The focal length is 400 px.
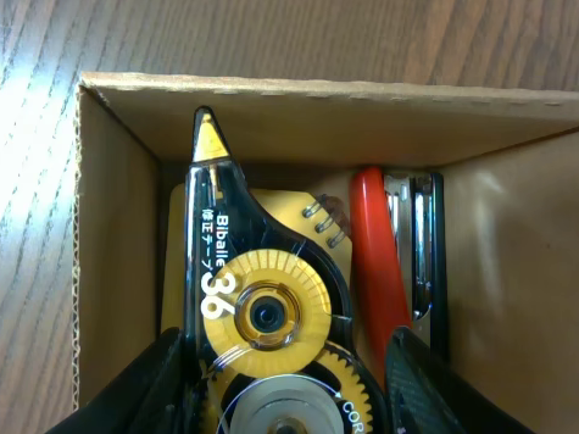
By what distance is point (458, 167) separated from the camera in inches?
6.70

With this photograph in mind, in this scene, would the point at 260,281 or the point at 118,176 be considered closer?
the point at 260,281

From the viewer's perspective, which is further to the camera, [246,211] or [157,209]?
[157,209]

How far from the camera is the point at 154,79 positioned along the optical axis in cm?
7.7

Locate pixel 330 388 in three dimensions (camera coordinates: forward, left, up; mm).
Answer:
(78, -8, -34)

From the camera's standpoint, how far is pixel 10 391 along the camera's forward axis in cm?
16.8

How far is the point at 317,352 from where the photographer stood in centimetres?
7.8

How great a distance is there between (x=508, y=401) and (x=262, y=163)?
13.2 centimetres

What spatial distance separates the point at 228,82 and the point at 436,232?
0.435 ft

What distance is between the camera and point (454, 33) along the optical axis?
0.20m

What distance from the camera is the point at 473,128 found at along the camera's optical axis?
0.11m

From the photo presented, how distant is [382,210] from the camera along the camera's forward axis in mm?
171

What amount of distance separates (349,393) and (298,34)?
16.5 cm

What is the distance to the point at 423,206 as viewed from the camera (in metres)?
0.18

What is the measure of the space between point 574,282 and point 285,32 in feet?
0.51

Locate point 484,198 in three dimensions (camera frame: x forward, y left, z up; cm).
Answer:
(15.7, -7.7, 0.7)

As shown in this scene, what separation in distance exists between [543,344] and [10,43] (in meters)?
0.24

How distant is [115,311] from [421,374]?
3.12 inches

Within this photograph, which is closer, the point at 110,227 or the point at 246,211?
the point at 246,211

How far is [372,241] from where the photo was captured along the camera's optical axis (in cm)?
17.0

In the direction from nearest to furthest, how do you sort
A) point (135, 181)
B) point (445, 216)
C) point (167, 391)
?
1. point (167, 391)
2. point (135, 181)
3. point (445, 216)

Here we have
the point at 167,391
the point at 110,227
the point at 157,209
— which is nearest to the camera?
the point at 167,391

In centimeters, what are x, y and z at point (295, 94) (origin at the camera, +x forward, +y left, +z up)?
(8.3, -0.1, 2.6)
